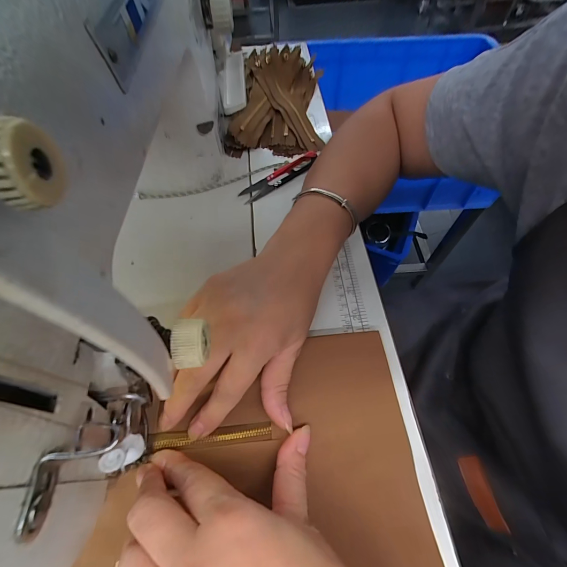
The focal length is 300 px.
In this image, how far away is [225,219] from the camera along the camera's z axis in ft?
1.086

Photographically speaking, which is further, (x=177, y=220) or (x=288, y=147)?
(x=288, y=147)

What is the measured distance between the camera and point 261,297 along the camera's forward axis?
0.666ft

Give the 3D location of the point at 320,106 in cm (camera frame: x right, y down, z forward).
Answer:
(5.6, -26.5, 45.2)

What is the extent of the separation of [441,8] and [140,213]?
256.5cm

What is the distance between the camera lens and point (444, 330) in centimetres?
40.4

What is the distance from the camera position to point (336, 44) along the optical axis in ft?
2.087

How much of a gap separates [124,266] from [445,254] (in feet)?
3.060

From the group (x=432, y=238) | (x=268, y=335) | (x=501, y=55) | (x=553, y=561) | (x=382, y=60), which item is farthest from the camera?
(x=432, y=238)

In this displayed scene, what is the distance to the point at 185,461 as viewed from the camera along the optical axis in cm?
19.2

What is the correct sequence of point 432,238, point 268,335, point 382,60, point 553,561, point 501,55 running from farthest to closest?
point 432,238 → point 382,60 → point 553,561 → point 501,55 → point 268,335

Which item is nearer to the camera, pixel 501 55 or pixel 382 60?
pixel 501 55

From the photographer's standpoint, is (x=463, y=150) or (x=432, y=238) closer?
(x=463, y=150)

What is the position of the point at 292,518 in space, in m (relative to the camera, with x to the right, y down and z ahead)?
(0.005, 0.134, 0.172)

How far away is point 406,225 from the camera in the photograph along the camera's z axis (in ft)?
2.753

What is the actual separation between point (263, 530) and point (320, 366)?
0.115m

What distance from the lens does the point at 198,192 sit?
34.5 cm

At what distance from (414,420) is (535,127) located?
22.8cm

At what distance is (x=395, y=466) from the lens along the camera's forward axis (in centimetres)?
20.3

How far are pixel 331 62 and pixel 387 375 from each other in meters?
0.680

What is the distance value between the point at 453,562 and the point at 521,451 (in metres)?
0.157

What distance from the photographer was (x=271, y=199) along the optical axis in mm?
342

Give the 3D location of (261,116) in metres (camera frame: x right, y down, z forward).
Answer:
(-0.029, -0.220, 0.397)
